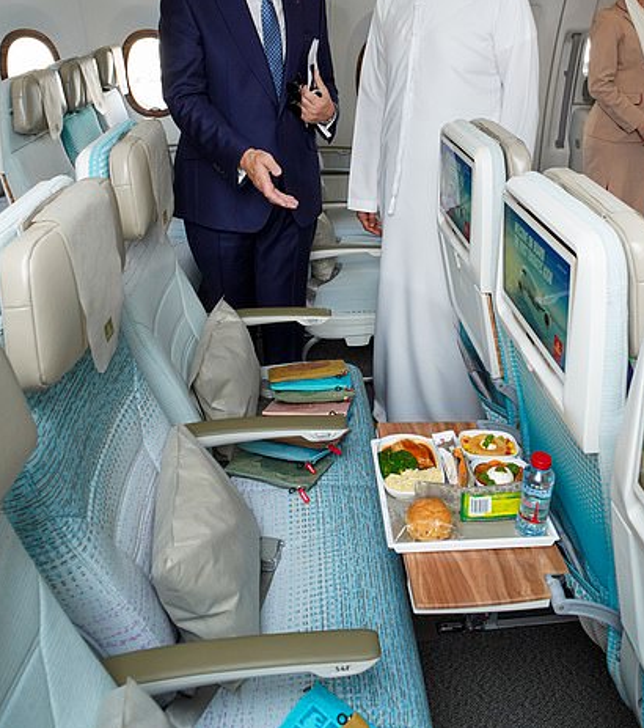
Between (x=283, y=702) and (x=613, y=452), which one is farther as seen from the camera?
(x=283, y=702)

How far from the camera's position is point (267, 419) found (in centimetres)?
203

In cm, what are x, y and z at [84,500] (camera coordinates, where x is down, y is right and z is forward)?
(24, -42, 136)

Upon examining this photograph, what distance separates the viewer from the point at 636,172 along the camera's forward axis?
15.7 ft

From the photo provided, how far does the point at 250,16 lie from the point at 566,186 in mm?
1722

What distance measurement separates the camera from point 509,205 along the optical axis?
4.82 feet

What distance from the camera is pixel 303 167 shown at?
3.04 metres

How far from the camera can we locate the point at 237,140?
2655 millimetres

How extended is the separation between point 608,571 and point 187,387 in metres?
1.24

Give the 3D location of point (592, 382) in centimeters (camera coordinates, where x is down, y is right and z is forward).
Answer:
(3, 42, 114)

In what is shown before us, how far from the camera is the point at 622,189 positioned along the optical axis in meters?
4.78

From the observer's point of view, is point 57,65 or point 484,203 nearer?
point 484,203

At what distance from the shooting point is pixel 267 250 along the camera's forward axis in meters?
3.07

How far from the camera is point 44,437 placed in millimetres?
1282

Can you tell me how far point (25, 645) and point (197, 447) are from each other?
2.29 feet

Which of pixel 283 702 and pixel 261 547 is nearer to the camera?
pixel 283 702

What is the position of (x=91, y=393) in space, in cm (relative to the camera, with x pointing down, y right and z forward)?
(6, -46, 154)

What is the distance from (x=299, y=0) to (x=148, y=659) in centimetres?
241

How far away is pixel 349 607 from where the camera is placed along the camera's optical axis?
162cm

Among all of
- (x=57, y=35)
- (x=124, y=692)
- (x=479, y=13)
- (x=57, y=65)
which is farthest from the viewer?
(x=57, y=35)

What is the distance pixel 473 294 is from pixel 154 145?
104 cm

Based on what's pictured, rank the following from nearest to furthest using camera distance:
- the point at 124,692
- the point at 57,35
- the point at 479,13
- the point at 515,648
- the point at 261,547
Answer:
the point at 124,692 < the point at 261,547 < the point at 515,648 < the point at 479,13 < the point at 57,35

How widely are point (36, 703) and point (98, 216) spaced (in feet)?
2.77
